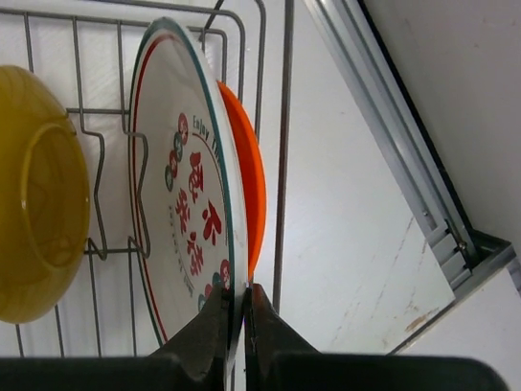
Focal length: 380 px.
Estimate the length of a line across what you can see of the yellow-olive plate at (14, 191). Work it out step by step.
Actual size ≈ 14.2 cm
Opposite edges: (1, 65), (26, 322)
Apparent size = √((26 - 1)² + (322 - 65)²) = 258 px
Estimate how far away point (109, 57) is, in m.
0.285
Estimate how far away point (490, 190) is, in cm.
39.9
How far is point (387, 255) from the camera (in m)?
0.401
